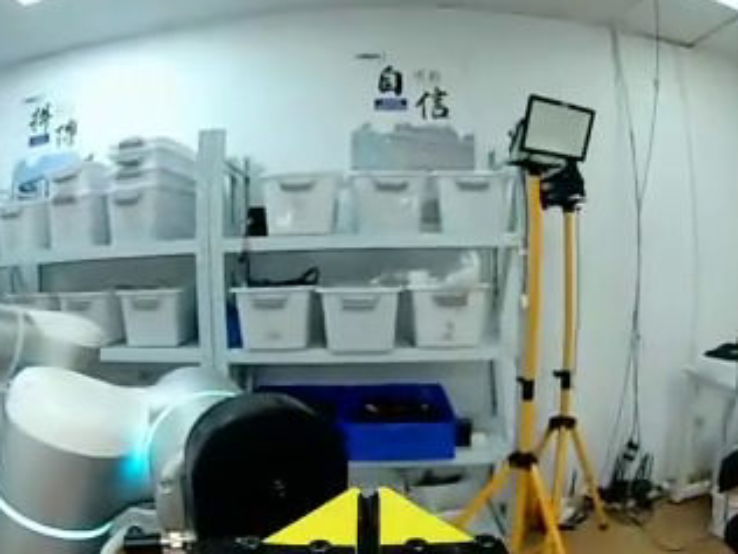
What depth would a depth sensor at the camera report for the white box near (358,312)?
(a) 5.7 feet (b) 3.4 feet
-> a
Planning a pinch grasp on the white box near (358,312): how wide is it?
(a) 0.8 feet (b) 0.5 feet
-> a
